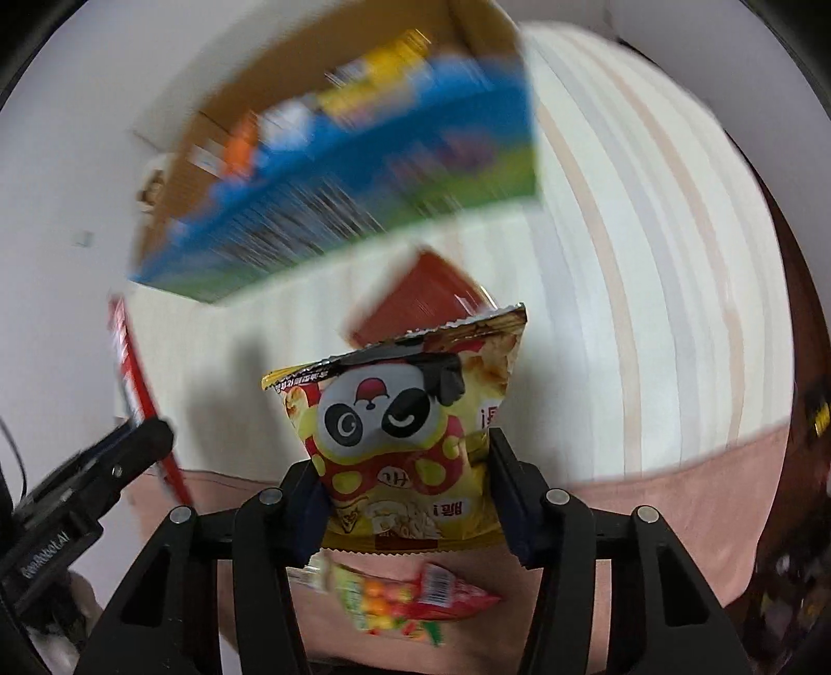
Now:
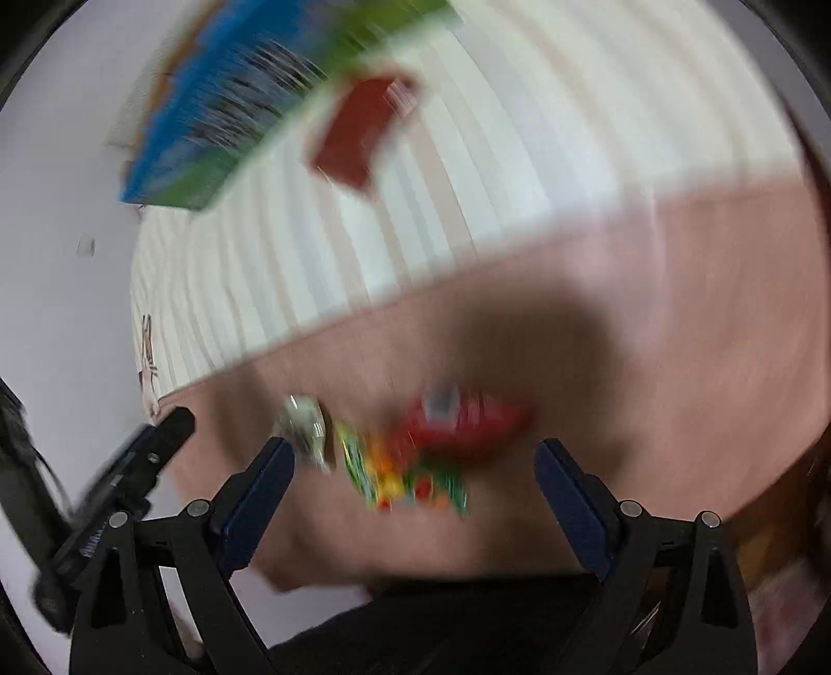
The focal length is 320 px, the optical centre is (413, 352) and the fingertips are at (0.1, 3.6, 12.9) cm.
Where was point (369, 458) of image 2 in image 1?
[366, 601]
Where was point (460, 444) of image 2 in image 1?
[451, 611]
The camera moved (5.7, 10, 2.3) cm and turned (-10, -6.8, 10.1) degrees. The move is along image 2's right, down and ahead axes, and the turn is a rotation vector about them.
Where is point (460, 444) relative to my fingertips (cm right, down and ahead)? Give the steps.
Same point in image 1: (451, 611)
Lens distortion: too large to triangulate
Depth ≈ 19.1 cm
Right of the camera ≈ 2.9 cm
Down from the camera ≈ 5.7 cm
From the fingertips = (right, down, depth) - fingertips = (2.9, 5.7, 19.1) - (0.1, 3.6, 12.9) = (2.8, 2.1, 6.2) cm
Between the fingers? no
